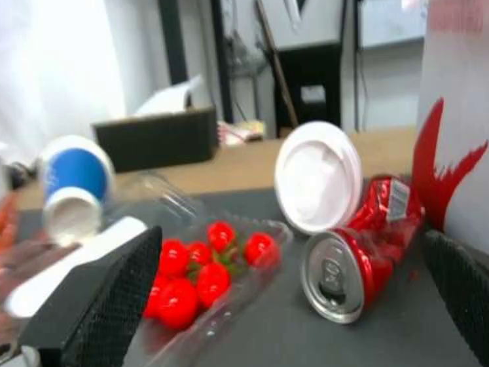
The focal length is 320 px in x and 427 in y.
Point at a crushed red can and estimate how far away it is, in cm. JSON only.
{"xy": [349, 261], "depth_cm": 21.8}
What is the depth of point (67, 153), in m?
0.425
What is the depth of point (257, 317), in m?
0.259
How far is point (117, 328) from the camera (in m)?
0.092
